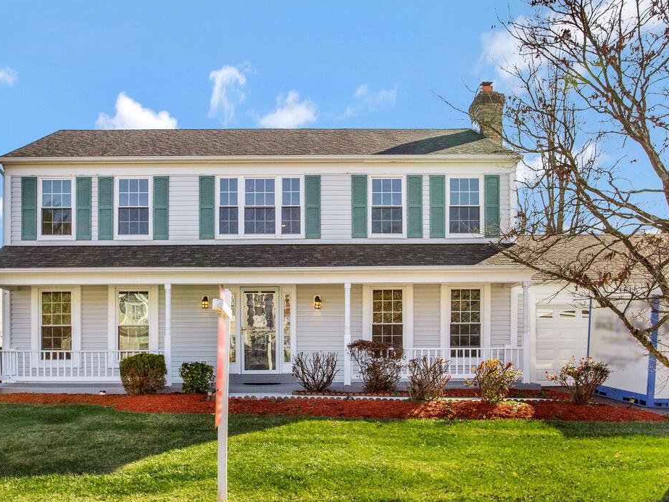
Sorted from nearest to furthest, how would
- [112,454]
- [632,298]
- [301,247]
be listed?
[632,298] → [112,454] → [301,247]

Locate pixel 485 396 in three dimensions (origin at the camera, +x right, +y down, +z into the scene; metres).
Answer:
(2.90, 2.79, 10.29)

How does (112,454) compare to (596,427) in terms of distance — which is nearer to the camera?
(112,454)

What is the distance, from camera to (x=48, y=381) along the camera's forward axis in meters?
12.5

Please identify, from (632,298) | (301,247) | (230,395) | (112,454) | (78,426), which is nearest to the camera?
(632,298)

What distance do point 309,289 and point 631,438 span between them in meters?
7.62

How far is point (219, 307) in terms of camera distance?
4899 mm

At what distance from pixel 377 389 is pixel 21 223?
9776 millimetres

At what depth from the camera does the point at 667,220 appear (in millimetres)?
5593

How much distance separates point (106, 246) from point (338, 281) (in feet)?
19.5

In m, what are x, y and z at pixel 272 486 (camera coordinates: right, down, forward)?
(-0.69, 2.59, 5.80)

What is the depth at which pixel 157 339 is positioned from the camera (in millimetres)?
13128

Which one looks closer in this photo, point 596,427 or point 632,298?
point 632,298

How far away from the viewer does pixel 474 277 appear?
12341 millimetres

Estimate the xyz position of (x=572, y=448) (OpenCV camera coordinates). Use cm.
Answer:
(332, 275, 751)

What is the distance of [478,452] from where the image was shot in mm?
7265

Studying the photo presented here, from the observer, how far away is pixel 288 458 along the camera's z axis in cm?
683

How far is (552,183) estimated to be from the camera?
6.18 metres

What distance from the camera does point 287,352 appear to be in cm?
1346

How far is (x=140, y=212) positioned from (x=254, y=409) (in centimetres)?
653

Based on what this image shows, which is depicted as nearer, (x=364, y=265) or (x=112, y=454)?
(x=112, y=454)

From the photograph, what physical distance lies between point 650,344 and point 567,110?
8.81 ft

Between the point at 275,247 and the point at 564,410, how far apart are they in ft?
23.7
